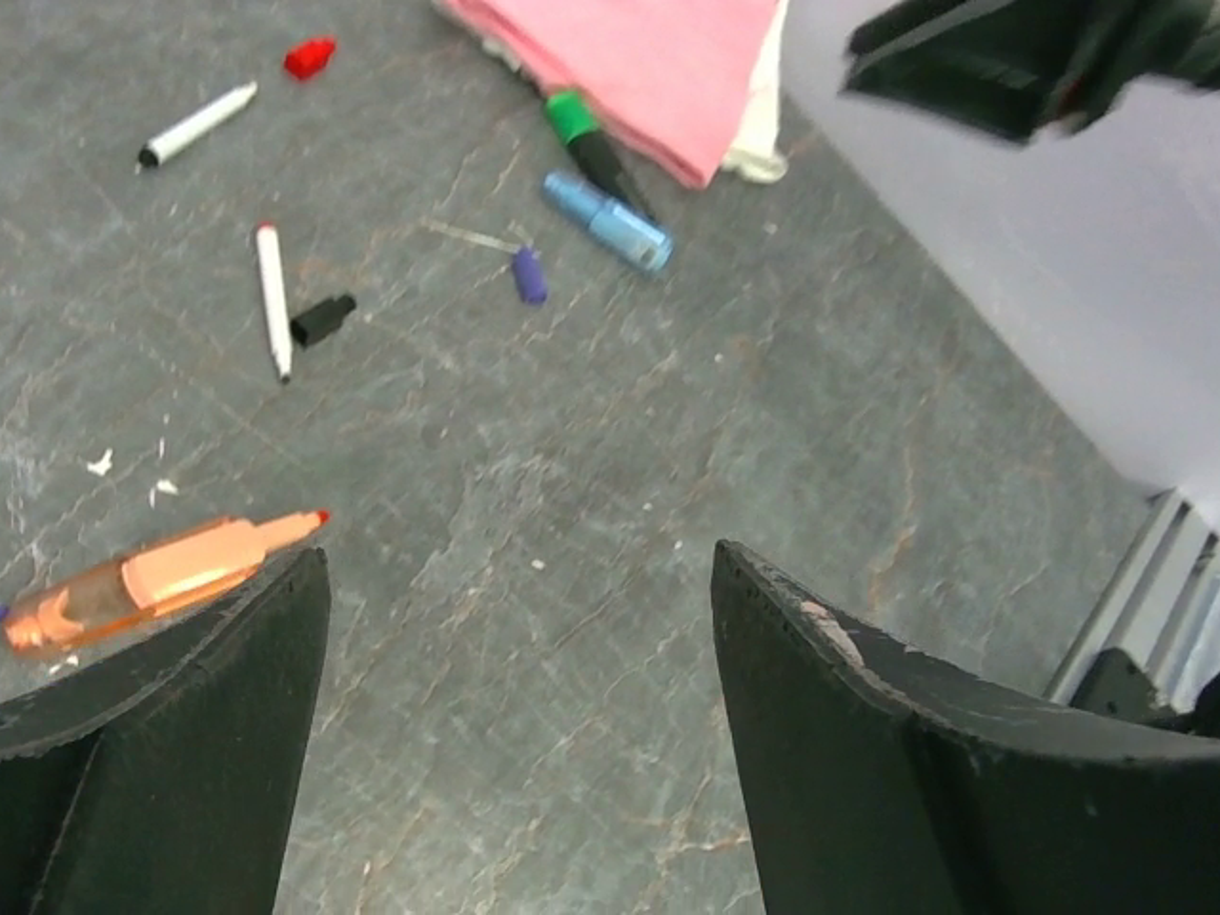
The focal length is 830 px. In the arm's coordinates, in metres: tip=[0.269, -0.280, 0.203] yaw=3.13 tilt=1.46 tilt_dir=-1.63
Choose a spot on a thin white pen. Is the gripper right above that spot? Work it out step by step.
Thin white pen: pixel (176, 138)
Where the gripper would land: (322, 772)
Offset right in the picture ≈ -0.108 m
Offset up in the picture ≈ 0.276 m
Picture right, in the arm's axes = (cos(yaw), sin(yaw)) = (cos(3.13), sin(3.13)) = (-1.000, 0.012)
Picture up, in the arm's axes = (-sin(yaw), cos(yaw)) = (-0.012, -1.000)
Move = offset right * picture right + offset up * picture up = -0.108 * (-1.000, 0.012) + 0.276 * (-0.012, -1.000) = (0.105, -0.277) m
Goal = tip + move = (0.269, -0.280) + (0.105, -0.277) = (0.374, -0.557) m
Distance to move = sqrt(0.105^2 + (-0.277)^2) = 0.296 m
Lined up (within 0.02 m)? 0.296 >= 0.02, so no
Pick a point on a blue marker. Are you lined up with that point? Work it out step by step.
Blue marker: pixel (609, 220)
Where the gripper would land: (322, 772)
Offset right in the picture ≈ 0.121 m
Offset up in the picture ≈ 0.308 m
Picture right, in the arm's axes = (cos(yaw), sin(yaw)) = (cos(3.13), sin(3.13)) = (-1.000, 0.012)
Picture up, in the arm's axes = (-sin(yaw), cos(yaw)) = (-0.012, -1.000)
Move = offset right * picture right + offset up * picture up = 0.121 * (-1.000, 0.012) + 0.308 * (-0.012, -1.000) = (-0.125, -0.307) m
Goal = tip + move = (0.269, -0.280) + (-0.125, -0.307) = (0.144, -0.587) m
Distance to move = sqrt((-0.125)^2 + (-0.307)^2) = 0.331 m
Lined up (within 0.02 m)? 0.331 >= 0.02, so no
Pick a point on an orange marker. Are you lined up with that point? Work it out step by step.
Orange marker: pixel (170, 576)
Where the gripper would land: (322, 772)
Offset right in the picture ≈ -0.065 m
Offset up in the picture ≈ 0.058 m
Picture right, in the arm's axes = (cos(yaw), sin(yaw)) = (cos(3.13), sin(3.13)) = (-1.000, 0.012)
Picture up, in the arm's axes = (-sin(yaw), cos(yaw)) = (-0.012, -1.000)
Move = offset right * picture right + offset up * picture up = -0.065 * (-1.000, 0.012) + 0.058 * (-0.012, -1.000) = (0.064, -0.059) m
Goal = tip + move = (0.269, -0.280) + (0.064, -0.059) = (0.333, -0.339) m
Distance to move = sqrt(0.064^2 + (-0.059)^2) = 0.087 m
Lined up (within 0.02 m)? 0.087 >= 0.02, so no
